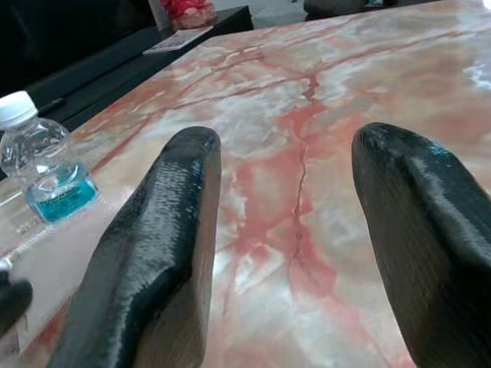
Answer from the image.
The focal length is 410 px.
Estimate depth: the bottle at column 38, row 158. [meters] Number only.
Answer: 0.306
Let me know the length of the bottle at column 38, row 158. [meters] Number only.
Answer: 0.098
